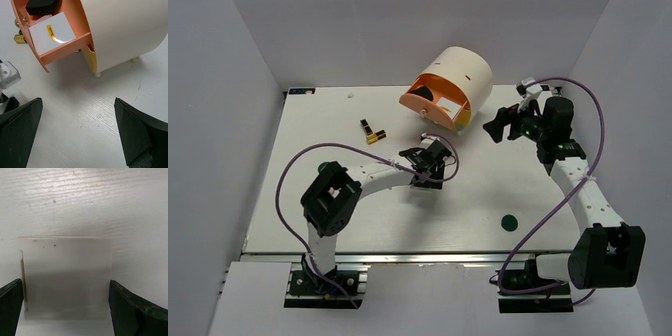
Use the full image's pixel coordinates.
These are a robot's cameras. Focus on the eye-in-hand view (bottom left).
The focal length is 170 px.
- To pick up the white square palette at [66, 257], how wide is it across (m)? Digits only.
= 0.074
- Find the distance between the white square palette at [66, 257] and the camera. (in m) Digits only.
= 0.136
